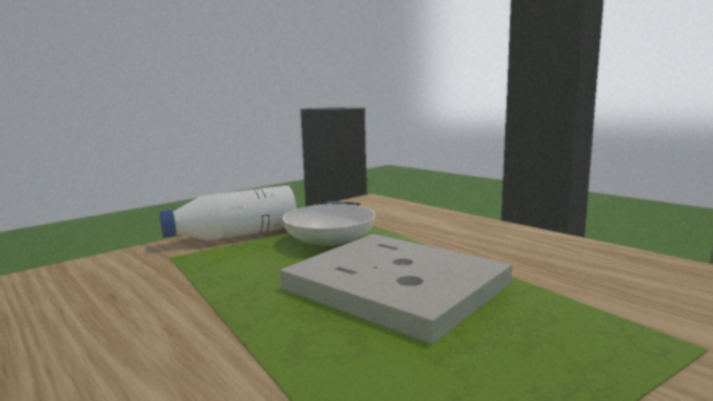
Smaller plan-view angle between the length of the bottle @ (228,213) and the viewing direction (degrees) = 63
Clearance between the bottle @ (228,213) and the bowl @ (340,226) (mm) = 8
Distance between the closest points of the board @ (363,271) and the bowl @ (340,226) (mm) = 9
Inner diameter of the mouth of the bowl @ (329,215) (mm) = 99
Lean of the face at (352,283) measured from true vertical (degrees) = 90
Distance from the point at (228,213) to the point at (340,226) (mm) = 128
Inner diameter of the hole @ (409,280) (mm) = 21
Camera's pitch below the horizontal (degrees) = 13
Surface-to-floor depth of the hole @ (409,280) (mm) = 7
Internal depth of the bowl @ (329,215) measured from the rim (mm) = 23
